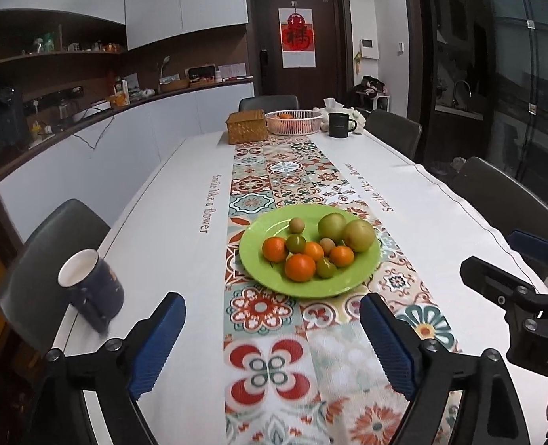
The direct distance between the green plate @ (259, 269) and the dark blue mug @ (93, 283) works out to 9.4 in.
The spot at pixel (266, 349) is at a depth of 10.0 in.
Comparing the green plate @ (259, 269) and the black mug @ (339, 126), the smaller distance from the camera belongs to the green plate.
